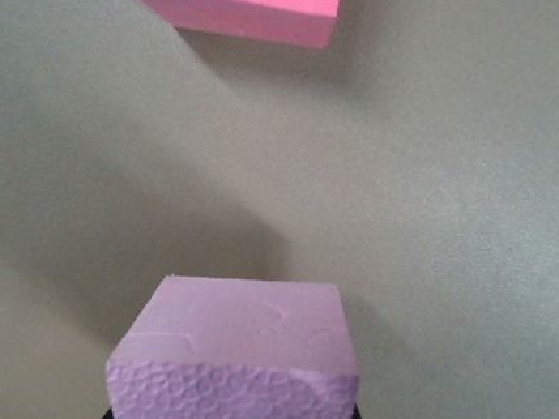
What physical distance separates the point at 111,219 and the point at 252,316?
0.092m

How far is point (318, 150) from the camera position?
20.2 centimetres

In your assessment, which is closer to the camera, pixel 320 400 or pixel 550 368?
pixel 320 400

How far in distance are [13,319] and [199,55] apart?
13.9 cm

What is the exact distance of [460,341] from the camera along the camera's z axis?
215 millimetres

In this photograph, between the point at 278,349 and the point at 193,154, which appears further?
the point at 193,154

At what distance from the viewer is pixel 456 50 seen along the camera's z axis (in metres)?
0.194

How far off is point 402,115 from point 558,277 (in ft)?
0.308

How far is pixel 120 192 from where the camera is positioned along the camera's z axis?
0.207 metres

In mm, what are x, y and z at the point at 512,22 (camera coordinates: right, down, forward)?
(87, -70, 192)

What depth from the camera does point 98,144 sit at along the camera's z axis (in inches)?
8.02

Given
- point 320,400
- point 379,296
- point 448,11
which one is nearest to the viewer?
point 320,400

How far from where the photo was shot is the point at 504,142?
0.656ft

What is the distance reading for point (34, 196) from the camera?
20.8 cm

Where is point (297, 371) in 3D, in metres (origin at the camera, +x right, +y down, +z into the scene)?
(0.004, 0.038, 0.117)

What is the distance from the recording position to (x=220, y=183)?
20.5cm

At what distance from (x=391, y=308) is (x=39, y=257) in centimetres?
15.1
